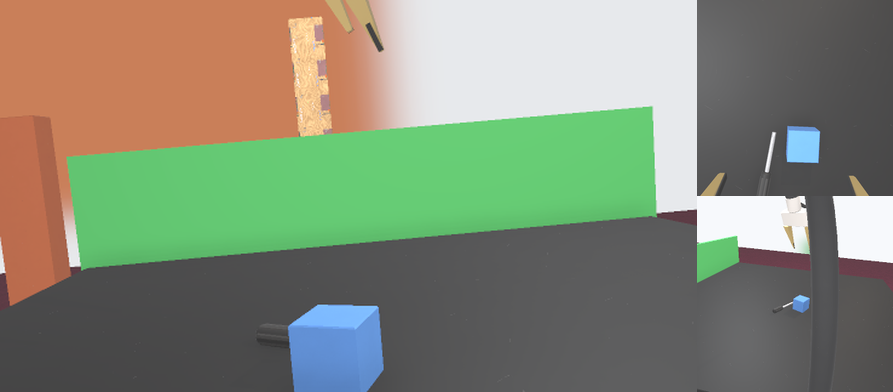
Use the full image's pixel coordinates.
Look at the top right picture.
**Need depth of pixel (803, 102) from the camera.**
41.3 cm

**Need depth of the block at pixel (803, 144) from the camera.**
35.4 cm

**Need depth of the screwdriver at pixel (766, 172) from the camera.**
38.9 cm

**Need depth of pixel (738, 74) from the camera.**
40.2 cm

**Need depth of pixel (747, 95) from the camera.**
40.4 cm

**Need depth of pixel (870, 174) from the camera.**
42.4 cm

